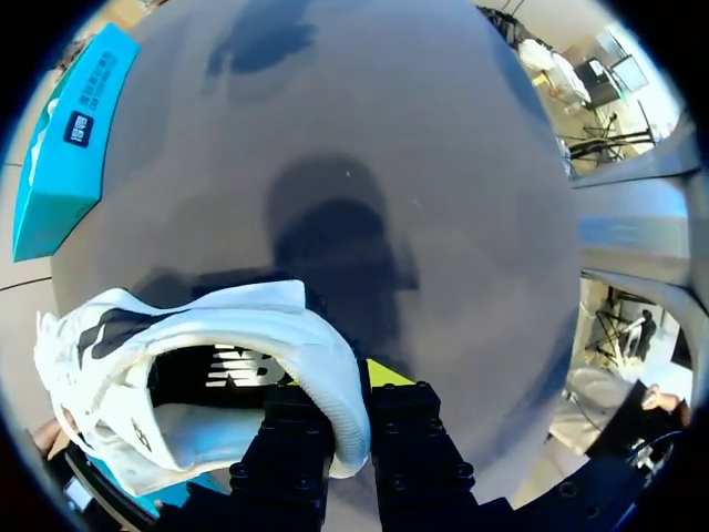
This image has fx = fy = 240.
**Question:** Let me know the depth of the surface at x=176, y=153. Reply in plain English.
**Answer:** Roughly 17 centimetres.

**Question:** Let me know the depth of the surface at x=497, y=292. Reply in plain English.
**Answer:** Roughly 21 centimetres.

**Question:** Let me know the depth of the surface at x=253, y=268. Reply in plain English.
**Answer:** Roughly 19 centimetres.

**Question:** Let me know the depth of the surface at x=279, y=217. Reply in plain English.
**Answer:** Roughly 19 centimetres.

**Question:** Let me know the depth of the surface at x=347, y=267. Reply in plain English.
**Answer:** Roughly 20 centimetres.

